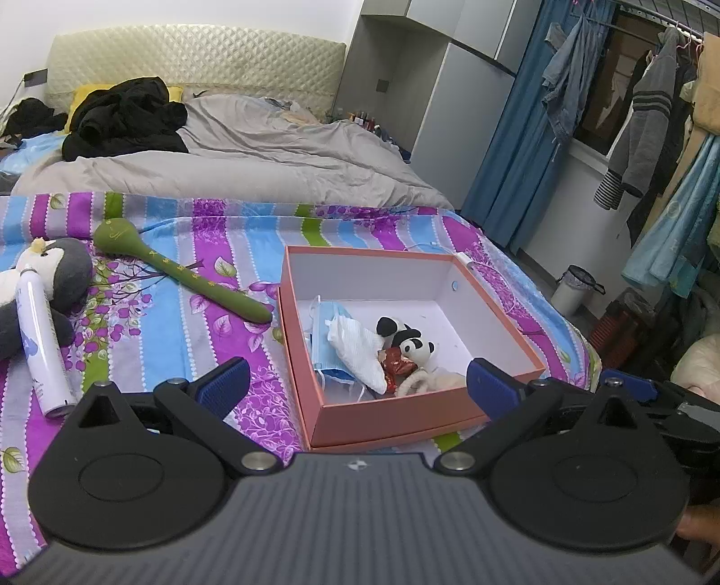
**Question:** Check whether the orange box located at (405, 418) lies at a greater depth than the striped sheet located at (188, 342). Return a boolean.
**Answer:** false

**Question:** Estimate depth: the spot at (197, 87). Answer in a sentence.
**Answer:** Its depth is about 1.50 m.

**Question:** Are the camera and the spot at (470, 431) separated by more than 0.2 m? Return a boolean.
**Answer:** true

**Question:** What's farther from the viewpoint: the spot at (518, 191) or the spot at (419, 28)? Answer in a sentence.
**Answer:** The more distant is the spot at (518, 191).

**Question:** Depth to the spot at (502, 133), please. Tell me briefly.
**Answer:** Looks like 2.19 m.

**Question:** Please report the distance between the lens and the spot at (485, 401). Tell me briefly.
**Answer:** Roughly 0.11 m from the viewpoint.

